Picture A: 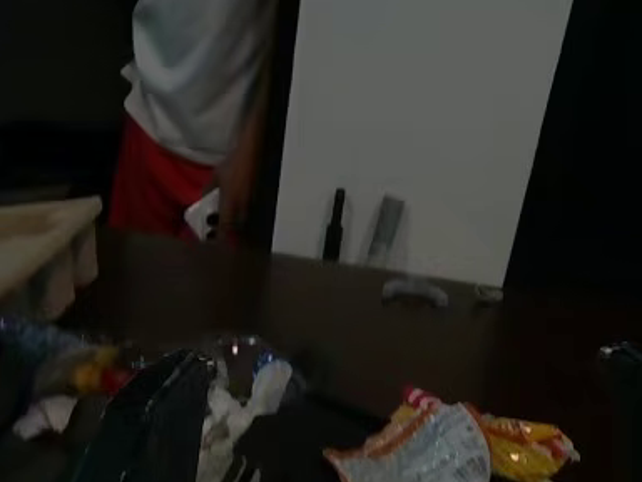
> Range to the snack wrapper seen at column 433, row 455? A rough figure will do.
333 mm
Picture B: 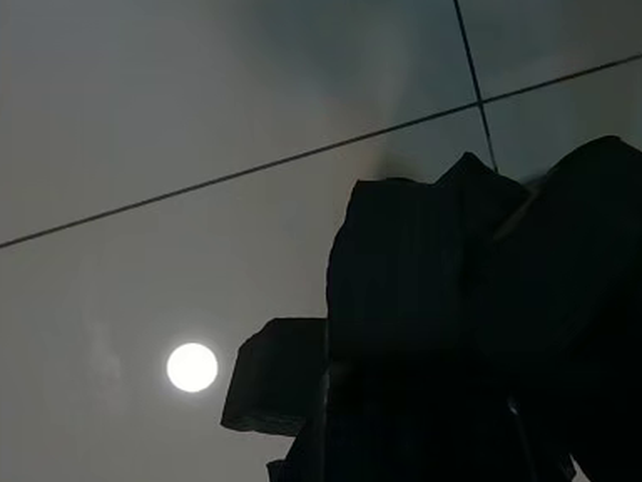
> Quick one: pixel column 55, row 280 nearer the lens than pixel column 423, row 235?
no
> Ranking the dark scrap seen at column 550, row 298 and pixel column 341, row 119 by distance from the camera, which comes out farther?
pixel column 341, row 119
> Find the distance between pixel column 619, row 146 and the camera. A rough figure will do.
111 mm
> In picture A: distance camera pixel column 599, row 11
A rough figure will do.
839 mm
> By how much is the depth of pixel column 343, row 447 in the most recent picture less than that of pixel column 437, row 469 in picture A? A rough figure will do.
248 mm
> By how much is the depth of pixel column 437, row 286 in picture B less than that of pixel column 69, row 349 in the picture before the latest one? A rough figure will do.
286 mm
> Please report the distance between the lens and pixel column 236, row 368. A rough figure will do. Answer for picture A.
433 mm
